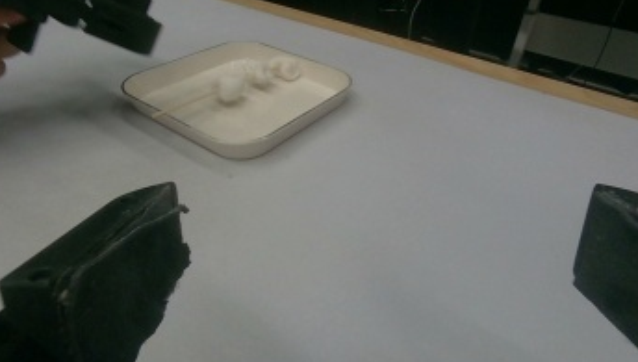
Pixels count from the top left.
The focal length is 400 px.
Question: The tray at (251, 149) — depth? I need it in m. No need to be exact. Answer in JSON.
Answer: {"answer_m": 0.28}

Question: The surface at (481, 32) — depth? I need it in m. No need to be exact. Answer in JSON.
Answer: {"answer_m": 1.70}

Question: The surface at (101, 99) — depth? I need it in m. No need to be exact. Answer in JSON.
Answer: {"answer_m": 0.35}

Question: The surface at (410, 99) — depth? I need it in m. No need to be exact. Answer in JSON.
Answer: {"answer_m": 0.37}

